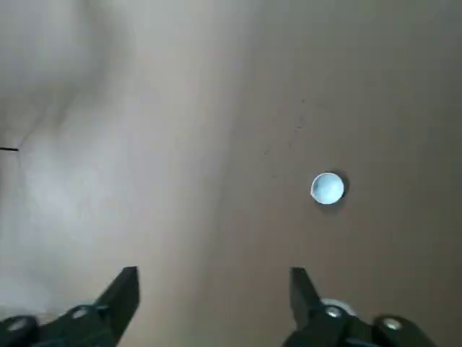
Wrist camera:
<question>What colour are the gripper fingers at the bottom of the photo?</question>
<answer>The gripper fingers are black.</answer>
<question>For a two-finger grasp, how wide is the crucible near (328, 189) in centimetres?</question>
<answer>About 6.6cm.</answer>
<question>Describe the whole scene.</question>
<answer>The camera looks at a mostly bare, smooth surface that is paler on the left and browner on the right. A small, round, pale object sits on the right side, and a short dark line shows at the left edge. Two dark gripper fingers with metal screws come in from the bottom corners.</answer>
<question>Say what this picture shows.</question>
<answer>A small, round, whitish object sits on a plain beige-grey surface, with two gripper fingers reaching in from the bottom edge.</answer>
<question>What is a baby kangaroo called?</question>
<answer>A joey</answer>
